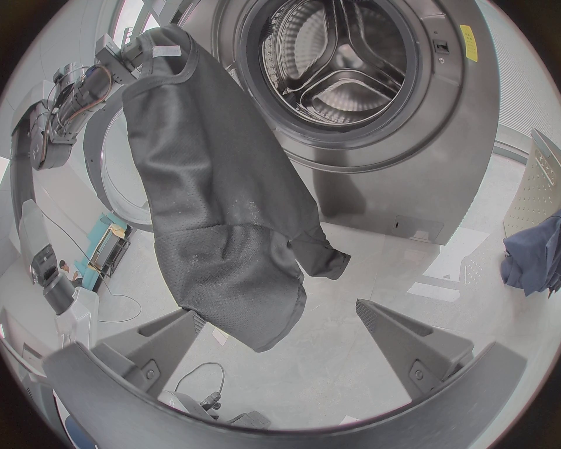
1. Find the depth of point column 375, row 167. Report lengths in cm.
27.1 centimeters
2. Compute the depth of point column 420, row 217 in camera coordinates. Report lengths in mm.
290 millimeters
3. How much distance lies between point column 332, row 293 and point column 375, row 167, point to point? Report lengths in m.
0.334 meters
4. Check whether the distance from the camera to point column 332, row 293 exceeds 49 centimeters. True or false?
false
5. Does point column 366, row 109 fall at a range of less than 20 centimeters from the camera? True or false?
false
